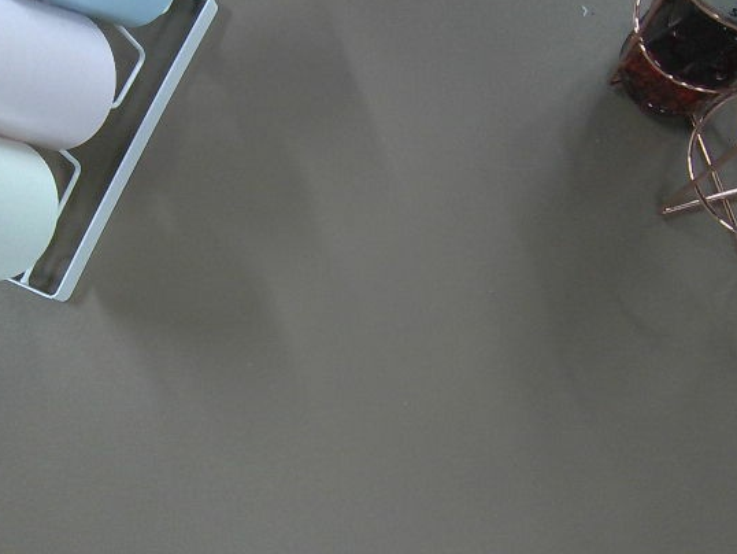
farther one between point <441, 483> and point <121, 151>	point <121, 151>
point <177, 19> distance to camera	0.445 m
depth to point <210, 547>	0.380 m
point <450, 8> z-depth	0.430 m
